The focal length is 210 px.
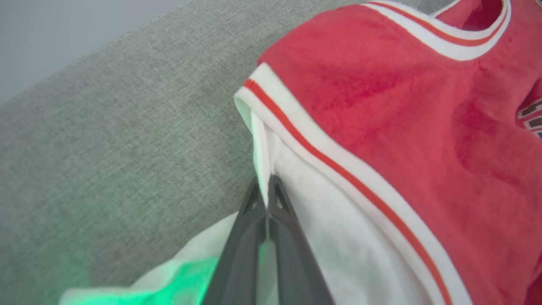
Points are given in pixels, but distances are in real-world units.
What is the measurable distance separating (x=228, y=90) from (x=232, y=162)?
38mm

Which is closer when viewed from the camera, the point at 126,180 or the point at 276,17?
the point at 126,180

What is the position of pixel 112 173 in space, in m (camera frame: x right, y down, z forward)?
(-0.067, 0.011, 0.089)

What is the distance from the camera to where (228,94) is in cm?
10.9

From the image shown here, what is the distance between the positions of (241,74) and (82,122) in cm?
7.8

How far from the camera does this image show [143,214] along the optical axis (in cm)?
8.9

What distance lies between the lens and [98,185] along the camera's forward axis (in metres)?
0.087

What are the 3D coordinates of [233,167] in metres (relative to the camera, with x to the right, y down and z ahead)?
(-0.017, 0.010, 0.102)

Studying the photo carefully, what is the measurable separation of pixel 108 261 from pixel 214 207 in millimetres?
47

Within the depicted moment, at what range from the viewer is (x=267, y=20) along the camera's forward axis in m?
0.128

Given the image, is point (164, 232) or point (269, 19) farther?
point (269, 19)

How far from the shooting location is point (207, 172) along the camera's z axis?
0.326 ft

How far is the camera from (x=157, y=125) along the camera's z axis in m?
0.097

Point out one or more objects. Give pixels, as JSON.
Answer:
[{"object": "garment", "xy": [381, 127]}]

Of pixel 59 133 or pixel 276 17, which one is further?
pixel 276 17

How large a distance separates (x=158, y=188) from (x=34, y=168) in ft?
0.169

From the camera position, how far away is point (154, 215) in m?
0.090

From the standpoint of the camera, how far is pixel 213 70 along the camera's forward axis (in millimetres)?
111
